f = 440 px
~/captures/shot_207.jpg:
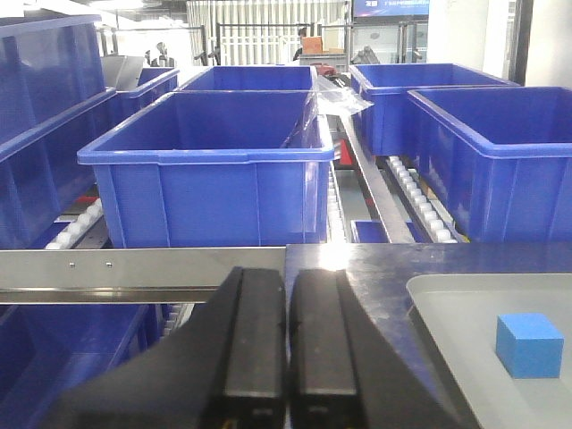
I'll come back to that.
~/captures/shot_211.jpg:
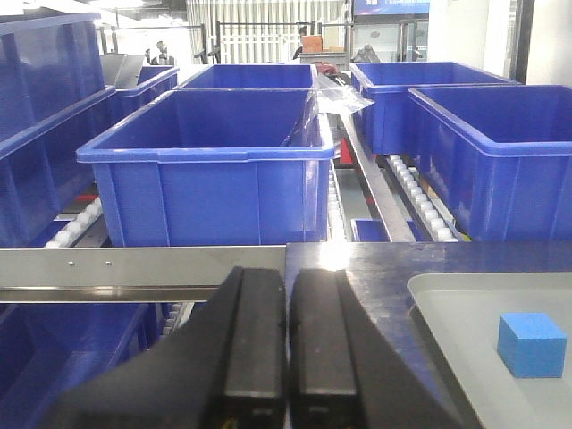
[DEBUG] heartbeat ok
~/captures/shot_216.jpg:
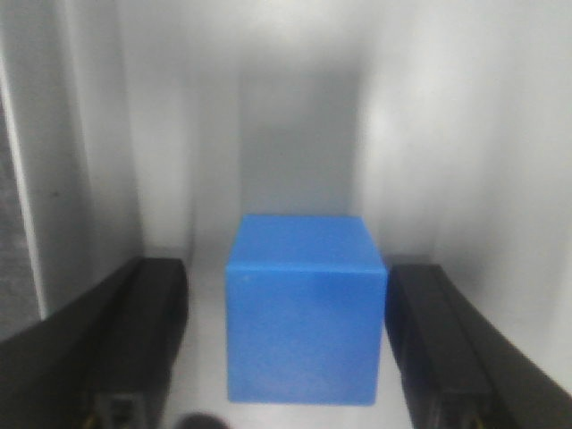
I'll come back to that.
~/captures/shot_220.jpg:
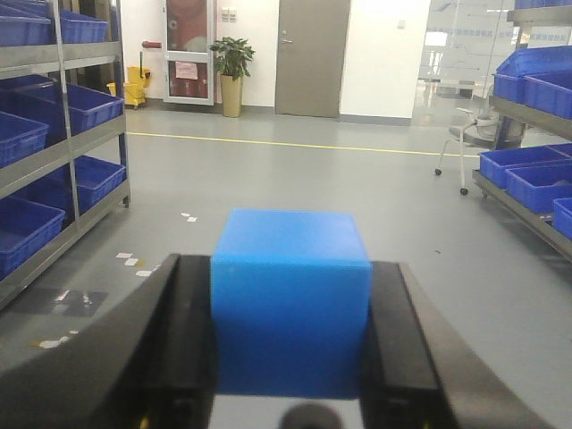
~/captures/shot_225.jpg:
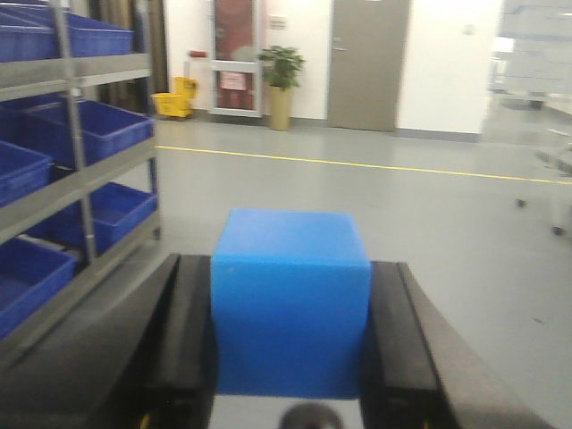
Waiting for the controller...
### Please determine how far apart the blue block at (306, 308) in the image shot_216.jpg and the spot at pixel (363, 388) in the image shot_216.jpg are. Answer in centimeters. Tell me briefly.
Around 2.4 centimeters.

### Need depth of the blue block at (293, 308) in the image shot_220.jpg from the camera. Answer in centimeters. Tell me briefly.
Somewhere near 9.1 centimeters.

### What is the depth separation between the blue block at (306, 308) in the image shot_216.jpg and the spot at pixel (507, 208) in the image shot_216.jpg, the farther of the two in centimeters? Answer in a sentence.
I'd say 2.7 centimeters.

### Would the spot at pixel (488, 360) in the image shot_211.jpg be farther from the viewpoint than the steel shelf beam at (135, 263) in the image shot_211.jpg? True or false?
false

